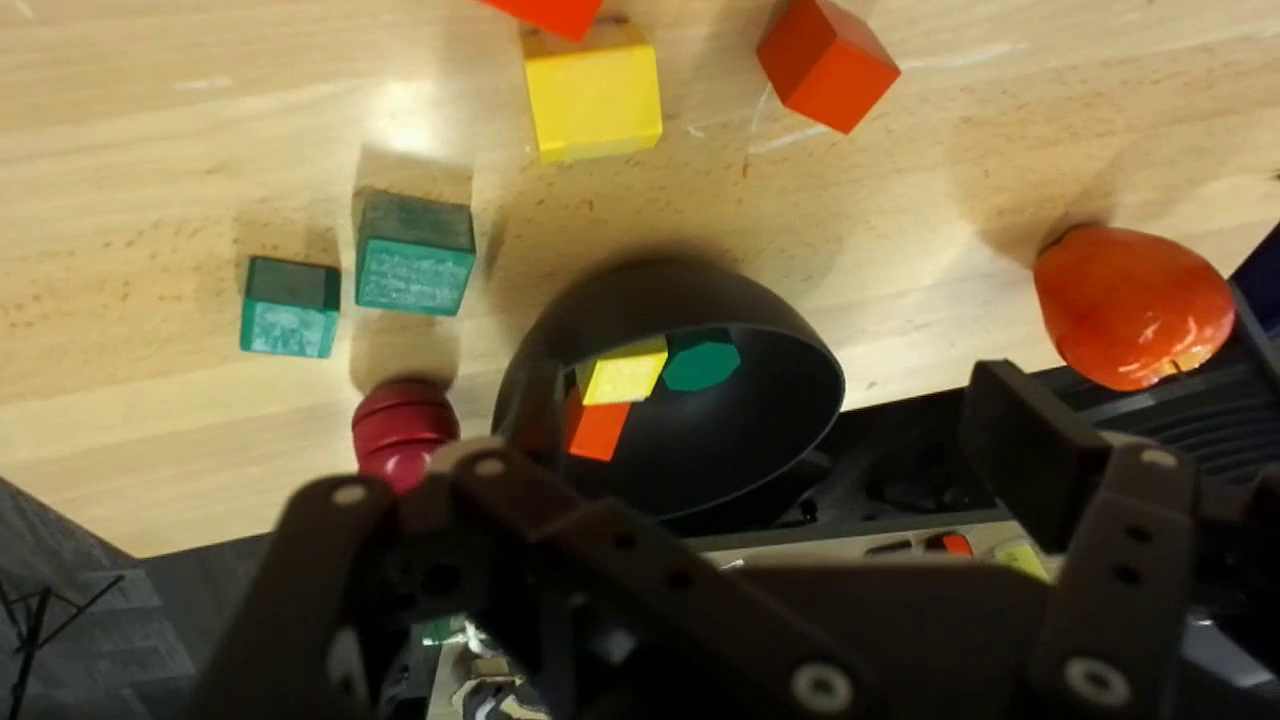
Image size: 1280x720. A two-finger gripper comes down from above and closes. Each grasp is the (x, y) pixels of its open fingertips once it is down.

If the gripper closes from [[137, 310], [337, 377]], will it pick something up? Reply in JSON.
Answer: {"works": false, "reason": "misses"}

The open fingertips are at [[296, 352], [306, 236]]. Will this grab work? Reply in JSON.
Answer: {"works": true}

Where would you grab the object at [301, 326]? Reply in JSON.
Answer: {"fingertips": [[184, 248], [387, 330]]}

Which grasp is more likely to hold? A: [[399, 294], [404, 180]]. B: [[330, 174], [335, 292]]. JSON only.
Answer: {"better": "A", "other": "slips"}

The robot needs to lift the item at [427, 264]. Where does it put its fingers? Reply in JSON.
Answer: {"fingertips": [[326, 232], [489, 254]]}

